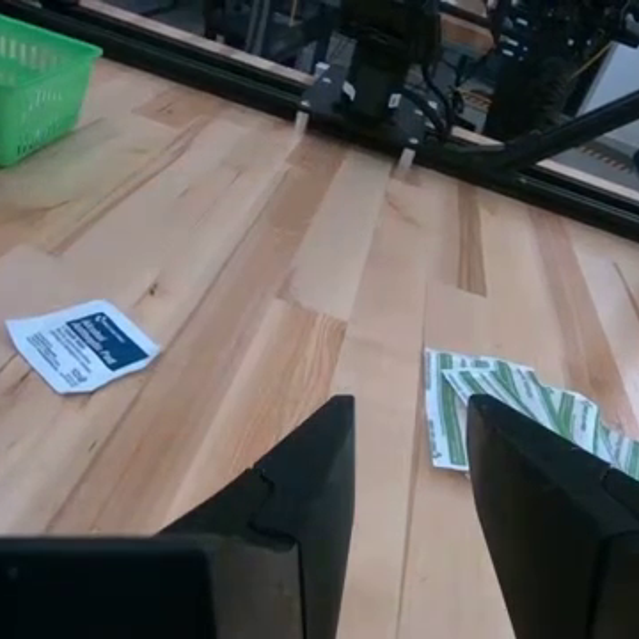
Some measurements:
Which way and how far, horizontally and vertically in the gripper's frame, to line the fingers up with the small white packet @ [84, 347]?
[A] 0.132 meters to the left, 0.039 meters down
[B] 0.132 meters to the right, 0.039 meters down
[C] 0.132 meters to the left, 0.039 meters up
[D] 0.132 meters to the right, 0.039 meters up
A
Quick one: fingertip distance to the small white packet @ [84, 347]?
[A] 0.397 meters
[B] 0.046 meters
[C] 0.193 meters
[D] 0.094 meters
C
